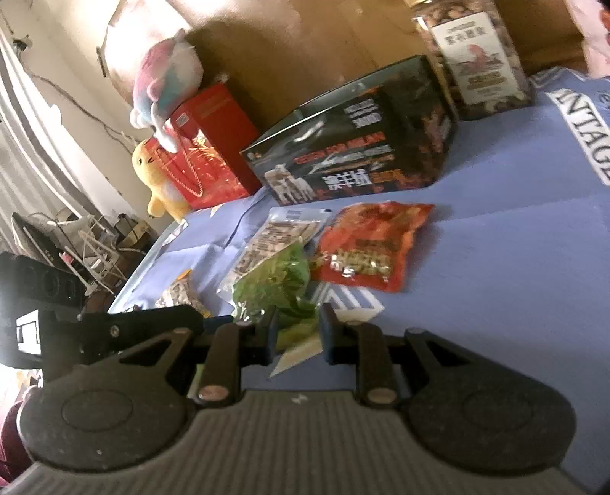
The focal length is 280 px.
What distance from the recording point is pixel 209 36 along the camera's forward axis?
15.20 inches

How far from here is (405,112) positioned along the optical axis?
17.4 centimetres

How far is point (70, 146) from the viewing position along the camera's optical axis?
0.656m

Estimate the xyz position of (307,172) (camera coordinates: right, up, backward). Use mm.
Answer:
(9, 71, -269)

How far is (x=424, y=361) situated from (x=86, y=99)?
100.7cm

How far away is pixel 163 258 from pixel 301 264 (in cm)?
40.6

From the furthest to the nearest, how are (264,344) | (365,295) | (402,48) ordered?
(402,48) → (365,295) → (264,344)

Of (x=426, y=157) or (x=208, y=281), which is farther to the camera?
(x=208, y=281)

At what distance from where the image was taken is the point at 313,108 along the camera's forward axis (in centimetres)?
35.0

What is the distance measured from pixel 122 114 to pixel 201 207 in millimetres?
436

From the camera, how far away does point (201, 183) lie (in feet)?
1.691

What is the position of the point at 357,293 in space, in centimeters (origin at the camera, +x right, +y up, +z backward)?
(3.5, -2.9, -16.3)

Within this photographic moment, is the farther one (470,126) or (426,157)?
(470,126)

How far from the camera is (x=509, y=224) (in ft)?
0.398

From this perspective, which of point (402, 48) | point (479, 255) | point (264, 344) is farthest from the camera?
point (402, 48)

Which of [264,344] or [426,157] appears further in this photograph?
[426,157]

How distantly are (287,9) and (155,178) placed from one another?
448mm

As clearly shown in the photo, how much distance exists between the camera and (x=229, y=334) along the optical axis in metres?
0.085

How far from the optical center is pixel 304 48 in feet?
1.159

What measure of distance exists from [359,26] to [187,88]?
0.946 ft

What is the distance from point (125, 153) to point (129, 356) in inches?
34.07

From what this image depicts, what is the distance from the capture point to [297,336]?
167 millimetres

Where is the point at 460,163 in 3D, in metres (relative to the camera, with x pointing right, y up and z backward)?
(0.128, 0.064, -0.191)
